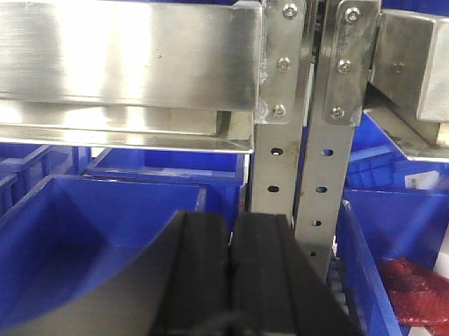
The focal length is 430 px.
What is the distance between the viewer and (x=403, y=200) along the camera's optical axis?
3.253ft

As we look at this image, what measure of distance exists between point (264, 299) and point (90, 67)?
0.778 ft

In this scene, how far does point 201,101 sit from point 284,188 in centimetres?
23.6

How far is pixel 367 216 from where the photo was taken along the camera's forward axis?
1.011 m

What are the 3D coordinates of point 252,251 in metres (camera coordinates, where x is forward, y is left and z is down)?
(0.100, -0.006, 0.019)

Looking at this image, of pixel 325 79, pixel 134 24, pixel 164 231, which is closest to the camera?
pixel 164 231

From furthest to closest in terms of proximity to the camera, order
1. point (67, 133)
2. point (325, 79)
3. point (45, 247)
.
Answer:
point (45, 247), point (325, 79), point (67, 133)

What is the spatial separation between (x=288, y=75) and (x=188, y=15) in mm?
159

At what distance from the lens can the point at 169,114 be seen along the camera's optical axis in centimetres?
32.0

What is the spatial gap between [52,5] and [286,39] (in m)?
0.201

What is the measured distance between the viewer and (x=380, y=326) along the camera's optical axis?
631mm

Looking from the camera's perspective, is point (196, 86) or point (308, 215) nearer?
point (196, 86)

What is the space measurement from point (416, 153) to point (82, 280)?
2.481ft

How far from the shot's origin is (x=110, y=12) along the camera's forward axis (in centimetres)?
26.6

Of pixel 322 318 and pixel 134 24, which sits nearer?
pixel 322 318

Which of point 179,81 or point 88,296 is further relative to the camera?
point 179,81

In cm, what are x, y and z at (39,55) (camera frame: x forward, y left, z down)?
(27.8, 11.9, -7.3)

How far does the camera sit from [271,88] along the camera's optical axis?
0.409 m

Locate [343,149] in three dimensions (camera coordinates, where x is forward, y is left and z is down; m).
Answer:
(0.475, -0.130, -0.020)

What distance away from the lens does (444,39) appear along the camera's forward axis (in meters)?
0.271

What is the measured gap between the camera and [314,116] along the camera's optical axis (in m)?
0.451

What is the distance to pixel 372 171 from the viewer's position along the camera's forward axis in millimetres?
1021

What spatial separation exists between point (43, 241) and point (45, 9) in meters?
0.764
